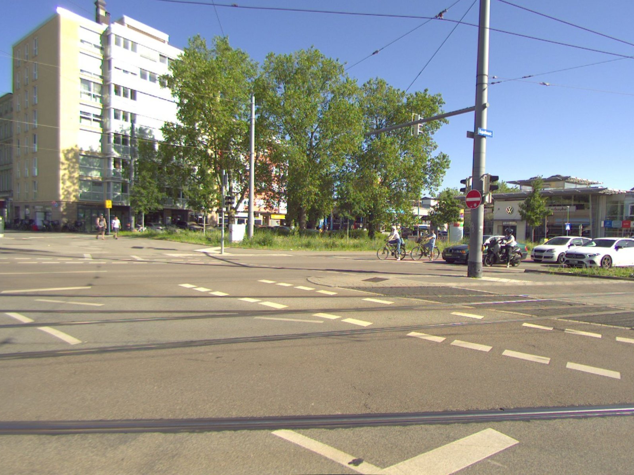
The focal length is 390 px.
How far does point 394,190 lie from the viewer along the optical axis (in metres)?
44.9

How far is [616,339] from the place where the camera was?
5.59 meters

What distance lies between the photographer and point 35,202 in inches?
1910

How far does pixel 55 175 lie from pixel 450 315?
4908cm

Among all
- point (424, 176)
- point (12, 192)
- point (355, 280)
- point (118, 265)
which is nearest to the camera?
point (355, 280)

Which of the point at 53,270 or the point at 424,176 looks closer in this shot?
the point at 53,270

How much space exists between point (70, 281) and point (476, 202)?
11.5m

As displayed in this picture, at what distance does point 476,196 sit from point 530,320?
581 cm

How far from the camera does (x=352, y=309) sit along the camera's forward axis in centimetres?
751

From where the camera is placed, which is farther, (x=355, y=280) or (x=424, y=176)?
(x=424, y=176)

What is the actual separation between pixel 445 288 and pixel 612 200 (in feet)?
172

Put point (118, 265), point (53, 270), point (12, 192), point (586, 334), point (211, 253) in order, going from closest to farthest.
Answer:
1. point (586, 334)
2. point (53, 270)
3. point (118, 265)
4. point (211, 253)
5. point (12, 192)

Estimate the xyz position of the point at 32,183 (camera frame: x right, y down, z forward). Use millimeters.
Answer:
(-34225, -6317, 49548)

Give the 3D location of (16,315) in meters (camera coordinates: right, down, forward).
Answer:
(-4.92, 1.23, 6.76)

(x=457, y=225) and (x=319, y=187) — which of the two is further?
(x=319, y=187)

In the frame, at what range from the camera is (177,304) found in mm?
7718

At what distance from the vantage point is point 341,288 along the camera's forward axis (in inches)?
387

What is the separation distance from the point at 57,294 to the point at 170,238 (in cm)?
2238

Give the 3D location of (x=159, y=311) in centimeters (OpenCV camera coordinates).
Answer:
(-275, 125, 707)

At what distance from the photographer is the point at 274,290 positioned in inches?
374

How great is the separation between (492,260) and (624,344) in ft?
38.8

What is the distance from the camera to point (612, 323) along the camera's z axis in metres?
6.58

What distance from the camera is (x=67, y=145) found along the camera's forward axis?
44749mm
